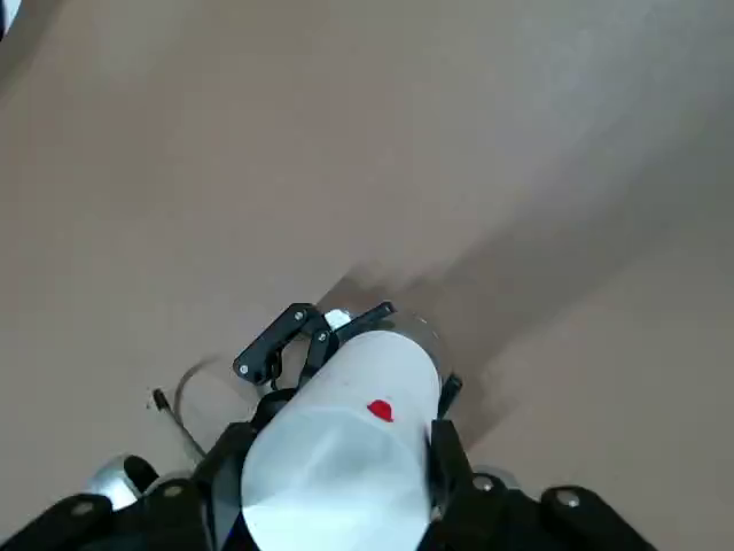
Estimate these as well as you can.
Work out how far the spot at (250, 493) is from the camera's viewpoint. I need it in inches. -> around 5.1 inches
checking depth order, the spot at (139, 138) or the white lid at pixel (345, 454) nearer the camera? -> the white lid at pixel (345, 454)
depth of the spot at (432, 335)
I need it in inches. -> around 11.6 inches
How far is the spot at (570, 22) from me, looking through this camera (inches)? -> around 10.6 inches
